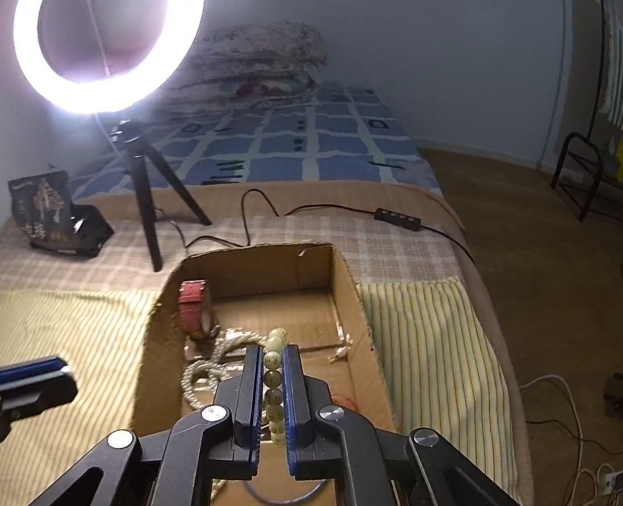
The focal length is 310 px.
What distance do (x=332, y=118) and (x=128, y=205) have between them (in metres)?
0.665

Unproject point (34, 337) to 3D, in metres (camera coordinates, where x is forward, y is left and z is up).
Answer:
(0.266, 0.360, -0.106)

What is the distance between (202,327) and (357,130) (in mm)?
740

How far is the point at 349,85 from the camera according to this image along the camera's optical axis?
4.391ft

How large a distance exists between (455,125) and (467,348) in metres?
1.556

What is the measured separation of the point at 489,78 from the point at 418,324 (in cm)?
162.4

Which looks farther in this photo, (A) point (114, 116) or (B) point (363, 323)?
(A) point (114, 116)

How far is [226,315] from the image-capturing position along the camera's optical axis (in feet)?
0.993

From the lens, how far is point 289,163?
0.622 metres

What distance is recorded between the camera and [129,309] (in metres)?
0.305

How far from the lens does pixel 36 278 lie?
347 millimetres

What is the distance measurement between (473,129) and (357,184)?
1.374m

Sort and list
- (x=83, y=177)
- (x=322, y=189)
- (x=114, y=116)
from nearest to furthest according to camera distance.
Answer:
1. (x=114, y=116)
2. (x=322, y=189)
3. (x=83, y=177)

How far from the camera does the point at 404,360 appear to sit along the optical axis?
264mm

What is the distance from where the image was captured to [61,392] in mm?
98

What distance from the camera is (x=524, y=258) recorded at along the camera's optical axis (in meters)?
0.896

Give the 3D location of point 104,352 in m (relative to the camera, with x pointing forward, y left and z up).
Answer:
(0.265, 0.225, -0.107)

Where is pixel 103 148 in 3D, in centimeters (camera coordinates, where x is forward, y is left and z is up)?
(86.4, 72.7, 39.4)

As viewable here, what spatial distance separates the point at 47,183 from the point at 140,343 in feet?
1.015

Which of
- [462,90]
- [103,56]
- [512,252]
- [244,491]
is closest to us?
[244,491]

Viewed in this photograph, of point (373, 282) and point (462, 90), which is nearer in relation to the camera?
point (373, 282)

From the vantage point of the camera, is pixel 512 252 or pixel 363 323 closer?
pixel 363 323

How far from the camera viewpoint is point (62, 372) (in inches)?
4.06
